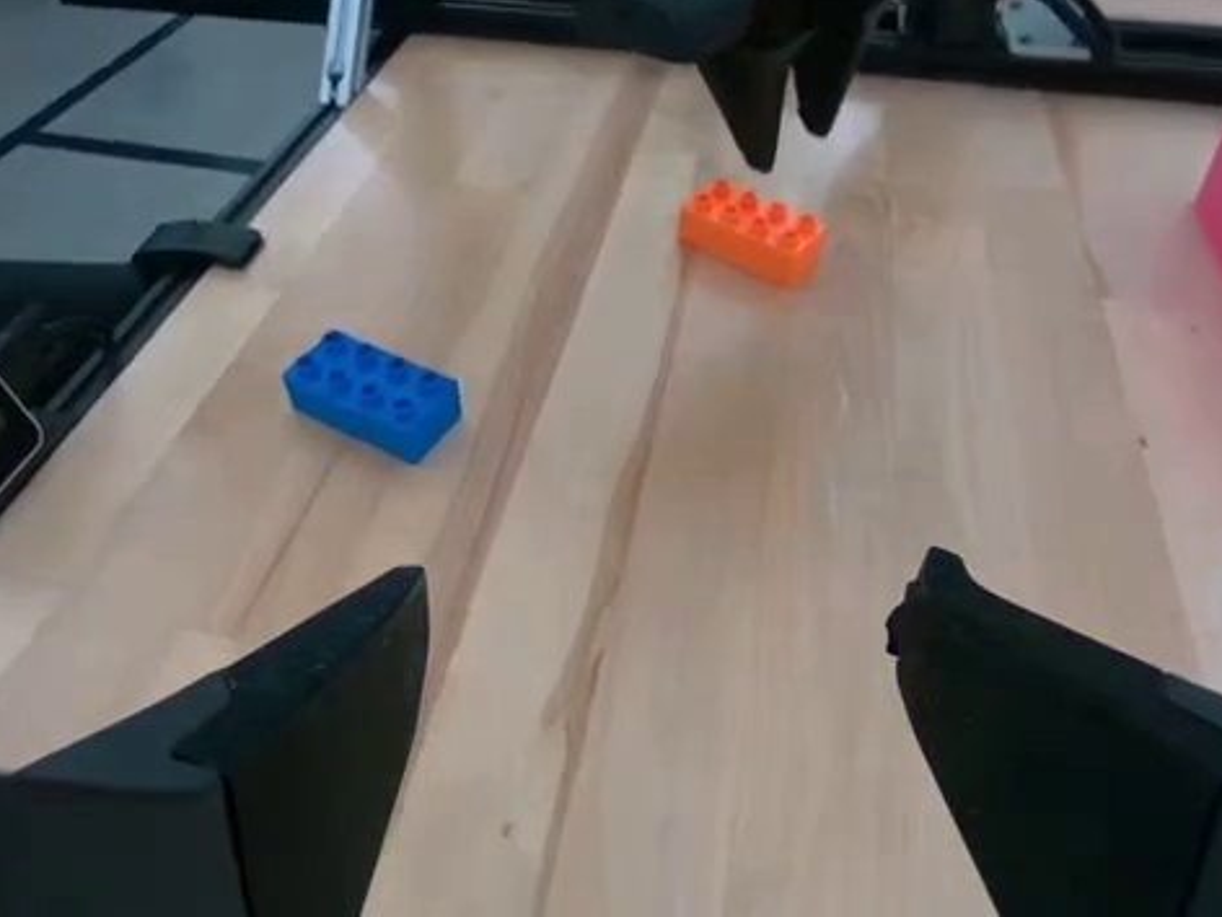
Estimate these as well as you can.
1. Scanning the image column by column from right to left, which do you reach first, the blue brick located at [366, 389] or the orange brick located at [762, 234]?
The orange brick.
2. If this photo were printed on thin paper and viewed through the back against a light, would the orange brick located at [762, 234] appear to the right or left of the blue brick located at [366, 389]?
Left.
